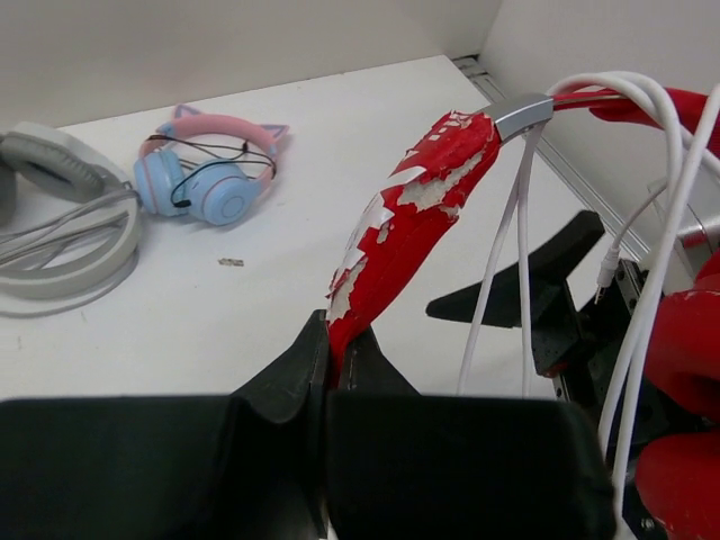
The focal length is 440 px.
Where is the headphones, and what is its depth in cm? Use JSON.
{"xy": [51, 158], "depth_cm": 49.4}
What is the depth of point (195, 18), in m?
0.59
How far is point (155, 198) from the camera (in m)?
0.52
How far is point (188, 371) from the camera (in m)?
0.48
